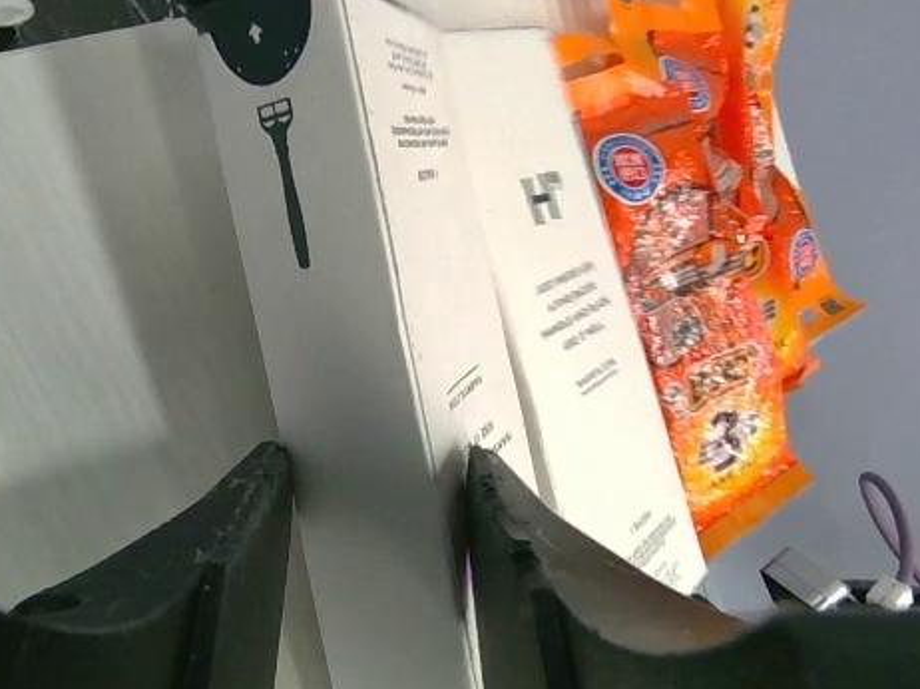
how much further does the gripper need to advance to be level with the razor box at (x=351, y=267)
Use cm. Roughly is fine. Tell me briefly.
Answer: Along the tool axis, the razor box at (x=351, y=267) sits beyond the tool tip by 1cm.
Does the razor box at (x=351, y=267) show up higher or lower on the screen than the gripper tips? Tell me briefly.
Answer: The razor box at (x=351, y=267) is higher in the image.
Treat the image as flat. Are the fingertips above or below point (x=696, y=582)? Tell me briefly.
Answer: The fingertips appear above point (x=696, y=582) in the image.
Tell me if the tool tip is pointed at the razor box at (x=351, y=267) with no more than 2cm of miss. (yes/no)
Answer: no
